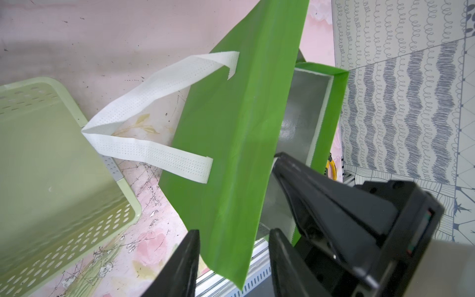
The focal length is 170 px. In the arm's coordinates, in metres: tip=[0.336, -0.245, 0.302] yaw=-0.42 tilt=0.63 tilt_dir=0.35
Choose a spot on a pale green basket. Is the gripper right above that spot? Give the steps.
Pale green basket: pixel (68, 200)
Going straight down, the gripper lands at: (170, 165)
Error right in the picture: about -0.162 m
Error up in the picture: about -0.044 m
Picture right, in the arm's axes = (cos(yaw), sin(yaw)) = (cos(-0.42), sin(-0.42)) = (0.913, -0.408)
Picture up, in the arm's axes = (-sin(yaw), cos(yaw)) = (0.408, 0.913)
Move = error right * picture right + error up * picture up = -0.162 * (0.913, -0.408) + (-0.044) * (0.408, 0.913) = (-0.166, 0.026) m
New position = tip + move = (0.336, -0.245) + (-0.166, 0.026) = (0.170, -0.219) m
Distance to move = sqrt((-0.166)^2 + 0.026^2) = 0.168 m
Lined up (within 0.02 m)? 0.168 >= 0.02, so no
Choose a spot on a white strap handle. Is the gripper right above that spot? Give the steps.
White strap handle: pixel (188, 165)
Going straight down, the gripper lands at: (170, 165)
Error right in the picture: about -0.011 m (measured parallel to the ground, though from here the point appears right of the landing spot)
Error up in the picture: about 0.031 m
Picture right, in the arm's axes = (cos(yaw), sin(yaw)) = (cos(-0.42), sin(-0.42)) = (0.913, -0.408)
Picture up, in the arm's axes = (-sin(yaw), cos(yaw)) = (0.408, 0.913)
Move = error right * picture right + error up * picture up = -0.011 * (0.913, -0.408) + 0.031 * (0.408, 0.913) = (0.003, 0.033) m
New position = tip + move = (0.336, -0.245) + (0.003, 0.033) = (0.339, -0.212) m
Distance to move = sqrt(0.003^2 + 0.033^2) = 0.033 m
Lined up (within 0.02 m)? 0.033 >= 0.02, so no
